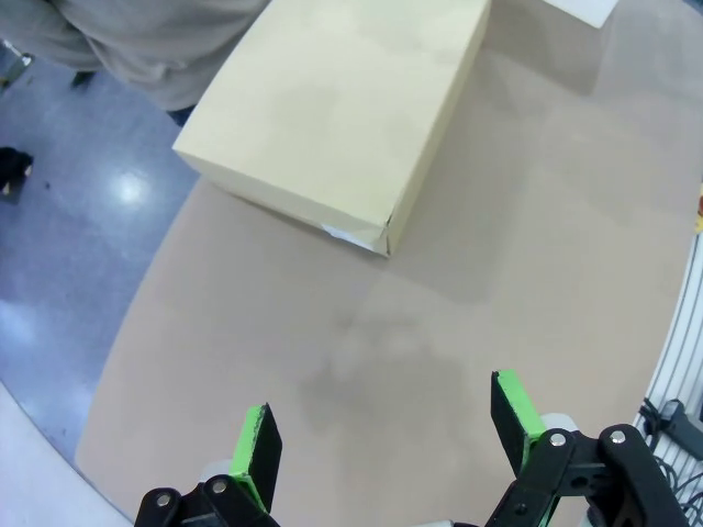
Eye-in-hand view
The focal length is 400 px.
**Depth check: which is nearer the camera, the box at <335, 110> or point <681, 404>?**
box at <335, 110>

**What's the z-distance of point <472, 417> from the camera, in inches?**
15.3

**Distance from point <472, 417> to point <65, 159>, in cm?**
210.9

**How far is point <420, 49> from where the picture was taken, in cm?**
33.0

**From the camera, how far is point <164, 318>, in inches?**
17.3

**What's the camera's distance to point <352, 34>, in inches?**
13.4

